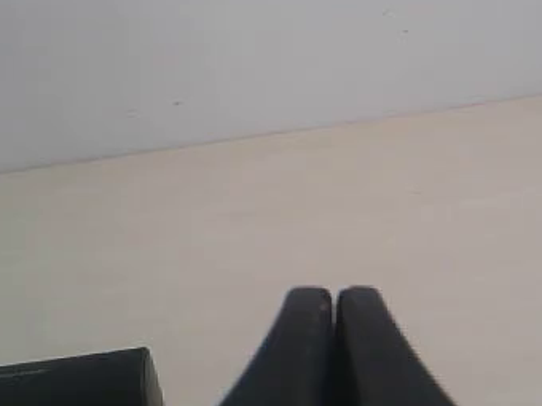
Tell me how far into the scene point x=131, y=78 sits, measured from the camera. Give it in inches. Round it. That's 25 inches.
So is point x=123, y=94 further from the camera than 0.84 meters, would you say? nope
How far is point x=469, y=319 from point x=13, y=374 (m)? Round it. approx 0.23 meters
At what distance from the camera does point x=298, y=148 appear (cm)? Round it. 64 centimeters.
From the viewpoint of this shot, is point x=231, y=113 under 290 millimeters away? nope
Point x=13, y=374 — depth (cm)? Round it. Depth: 35 centimeters.
